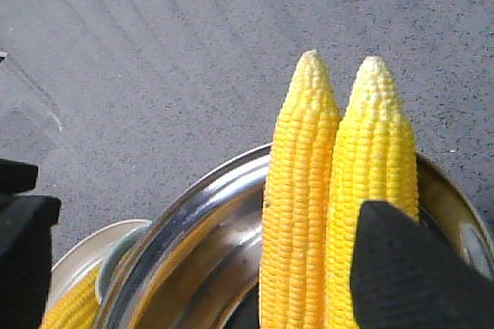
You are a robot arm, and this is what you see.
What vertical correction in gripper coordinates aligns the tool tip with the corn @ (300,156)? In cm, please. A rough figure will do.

9 cm down

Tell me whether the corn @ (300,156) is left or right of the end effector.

right

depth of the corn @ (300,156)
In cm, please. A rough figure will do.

34 cm

